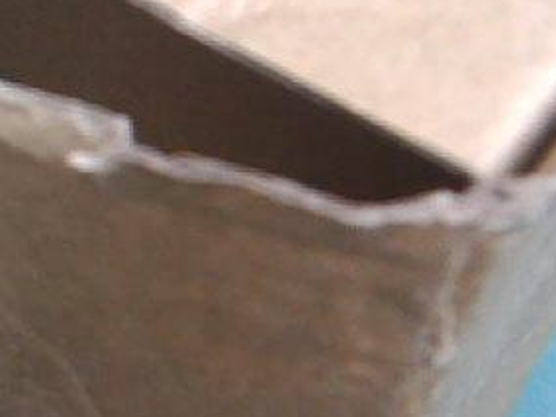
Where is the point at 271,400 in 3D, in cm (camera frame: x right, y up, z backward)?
(-0.1, -1.9, -9.6)

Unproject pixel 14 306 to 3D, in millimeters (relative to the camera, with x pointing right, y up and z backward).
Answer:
(-27, -10, -97)

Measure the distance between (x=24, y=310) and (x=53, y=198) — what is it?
0.73 inches

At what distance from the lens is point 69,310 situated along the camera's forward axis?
3.72 inches

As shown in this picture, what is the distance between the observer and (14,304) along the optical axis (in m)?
0.097

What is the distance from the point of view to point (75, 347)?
0.324ft

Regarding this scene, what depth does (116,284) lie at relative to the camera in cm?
9.0

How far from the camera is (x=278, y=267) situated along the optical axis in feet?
0.270

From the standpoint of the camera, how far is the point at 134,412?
10.4cm

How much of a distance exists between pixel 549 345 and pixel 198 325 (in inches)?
7.74

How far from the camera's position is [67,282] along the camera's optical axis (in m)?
0.092

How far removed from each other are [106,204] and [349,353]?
0.026 m

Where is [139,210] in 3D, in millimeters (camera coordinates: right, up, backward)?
(-12, 0, -81)

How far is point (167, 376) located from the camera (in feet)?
0.320

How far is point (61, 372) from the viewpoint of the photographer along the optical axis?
0.337 feet
